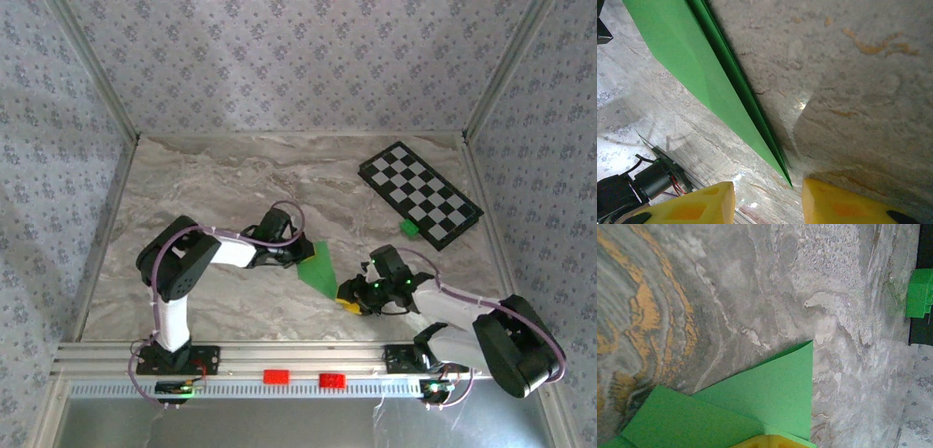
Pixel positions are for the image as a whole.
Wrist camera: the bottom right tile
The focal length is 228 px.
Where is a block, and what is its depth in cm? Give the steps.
Location: (921, 292)
Opposite edges: (916, 318), (925, 269)
Size in pixels = sqrt((925 - 916)**2 + (318 - 269)**2) = 50 px
Actual size ~ 5.6 cm
Distance = focal length * actual size / size in pixels = 228 * 5.6 / 50 = 25.5 cm
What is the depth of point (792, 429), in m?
0.112
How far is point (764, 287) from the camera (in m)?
0.078
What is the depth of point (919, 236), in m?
0.249
